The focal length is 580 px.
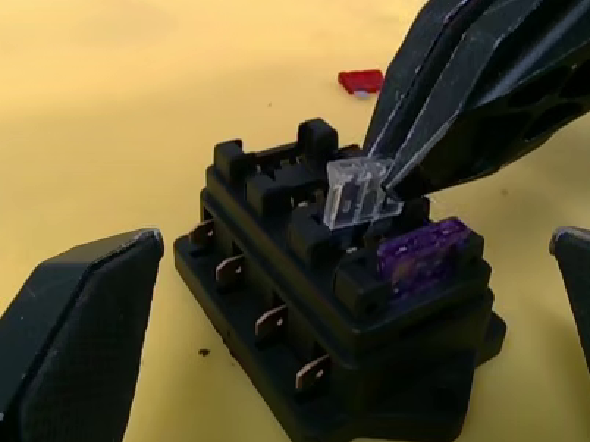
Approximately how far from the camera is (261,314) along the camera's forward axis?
12.4 cm

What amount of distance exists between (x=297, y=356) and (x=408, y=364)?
0.022 meters

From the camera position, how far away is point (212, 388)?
11.8 cm

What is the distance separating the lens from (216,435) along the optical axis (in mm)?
109

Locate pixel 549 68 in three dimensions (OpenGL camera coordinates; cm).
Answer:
(3.9, 2.4, -8.7)

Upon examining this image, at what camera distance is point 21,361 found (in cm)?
6.2

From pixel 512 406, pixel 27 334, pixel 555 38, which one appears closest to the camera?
pixel 27 334

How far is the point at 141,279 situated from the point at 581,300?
72mm

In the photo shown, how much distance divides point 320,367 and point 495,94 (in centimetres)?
5.8

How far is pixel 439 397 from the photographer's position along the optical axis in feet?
0.358

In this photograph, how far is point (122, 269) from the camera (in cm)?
8.5

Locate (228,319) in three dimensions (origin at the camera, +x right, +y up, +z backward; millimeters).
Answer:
(-14, -21, -124)

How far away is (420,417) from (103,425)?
5.8cm

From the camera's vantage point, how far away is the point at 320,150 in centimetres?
13.1

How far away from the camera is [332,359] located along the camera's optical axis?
10.5cm

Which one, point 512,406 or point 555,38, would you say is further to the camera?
point 512,406

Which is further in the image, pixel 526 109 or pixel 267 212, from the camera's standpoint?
pixel 267 212

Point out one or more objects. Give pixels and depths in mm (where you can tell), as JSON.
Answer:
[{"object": "seated purple fuse", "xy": [423, 251], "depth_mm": 99}, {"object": "clear fuse", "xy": [363, 193]}, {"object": "fuse box", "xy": [335, 292], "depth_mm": 103}]
